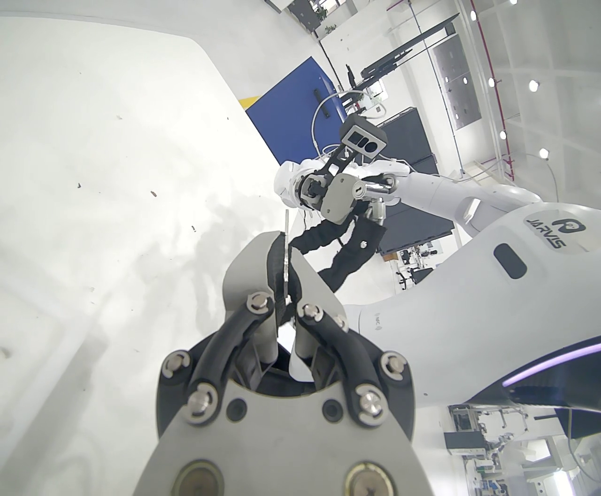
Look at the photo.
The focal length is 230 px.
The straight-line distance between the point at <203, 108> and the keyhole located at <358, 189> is fifty centimetres.
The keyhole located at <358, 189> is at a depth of twenty-six centimetres.
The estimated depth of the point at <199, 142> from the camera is forty-nine centimetres.
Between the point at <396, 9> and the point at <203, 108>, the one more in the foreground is the point at <203, 108>.
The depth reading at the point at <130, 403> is twenty-four centimetres.
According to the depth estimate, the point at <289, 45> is four hundred fifty-six centimetres from the camera.
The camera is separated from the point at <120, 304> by twenty-six centimetres.
